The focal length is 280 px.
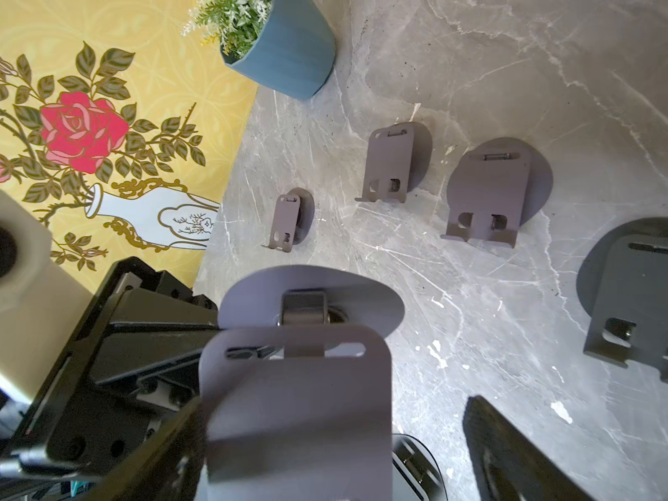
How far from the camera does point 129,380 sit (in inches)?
4.77

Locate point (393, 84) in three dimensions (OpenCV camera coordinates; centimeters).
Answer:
(7.4, -19.1, 35.1)

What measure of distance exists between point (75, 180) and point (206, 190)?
0.227 m

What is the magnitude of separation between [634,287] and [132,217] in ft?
2.450

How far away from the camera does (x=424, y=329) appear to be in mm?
292

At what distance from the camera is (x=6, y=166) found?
456mm

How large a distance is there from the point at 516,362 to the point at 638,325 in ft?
0.268

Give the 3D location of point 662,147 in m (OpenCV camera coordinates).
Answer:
(0.233, -0.068, 0.201)

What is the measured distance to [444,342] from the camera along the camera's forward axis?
10.93 inches

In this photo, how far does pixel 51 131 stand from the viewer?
47.1cm

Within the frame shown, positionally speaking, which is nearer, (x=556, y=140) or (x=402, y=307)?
(x=402, y=307)

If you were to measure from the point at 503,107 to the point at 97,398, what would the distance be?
13.96 inches

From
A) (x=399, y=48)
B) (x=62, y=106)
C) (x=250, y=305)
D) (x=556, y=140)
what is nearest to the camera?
(x=250, y=305)

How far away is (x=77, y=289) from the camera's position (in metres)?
0.141

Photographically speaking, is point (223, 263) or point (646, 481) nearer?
point (646, 481)

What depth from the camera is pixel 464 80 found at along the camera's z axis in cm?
29.6

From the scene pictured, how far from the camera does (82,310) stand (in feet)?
0.464
